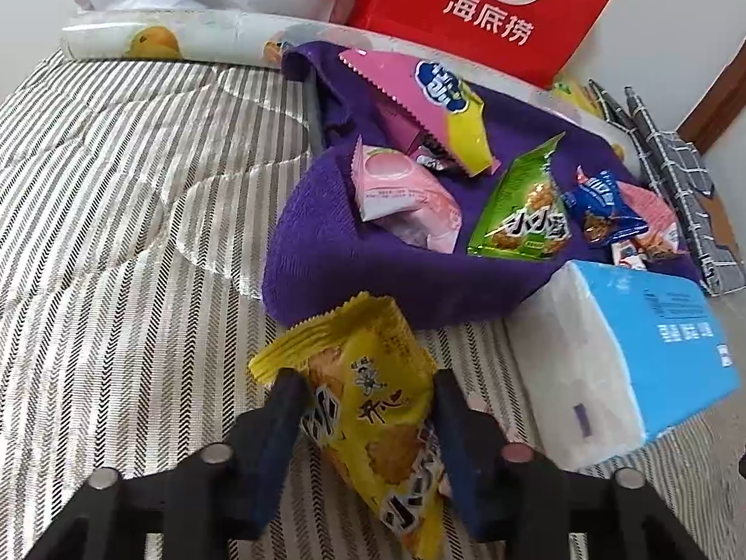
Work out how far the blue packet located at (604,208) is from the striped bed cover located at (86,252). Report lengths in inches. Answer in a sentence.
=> The vector from the blue packet located at (604,208) to the striped bed cover located at (86,252) has a length of 13.0 in.
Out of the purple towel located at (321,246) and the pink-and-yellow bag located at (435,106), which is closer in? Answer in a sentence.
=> Between the purple towel located at (321,246) and the pink-and-yellow bag located at (435,106), the one that comes first in depth is the purple towel.
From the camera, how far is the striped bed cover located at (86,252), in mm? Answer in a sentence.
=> The estimated depth of the striped bed cover located at (86,252) from the camera is 143 mm.
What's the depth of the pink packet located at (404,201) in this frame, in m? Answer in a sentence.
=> In this image, the depth of the pink packet located at (404,201) is roughly 0.176 m.
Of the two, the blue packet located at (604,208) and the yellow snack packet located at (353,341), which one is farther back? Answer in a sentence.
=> Of the pair the blue packet located at (604,208) and the yellow snack packet located at (353,341), the one farther out is the blue packet.
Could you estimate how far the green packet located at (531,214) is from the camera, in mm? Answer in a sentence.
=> The estimated depth of the green packet located at (531,214) from the camera is 199 mm.
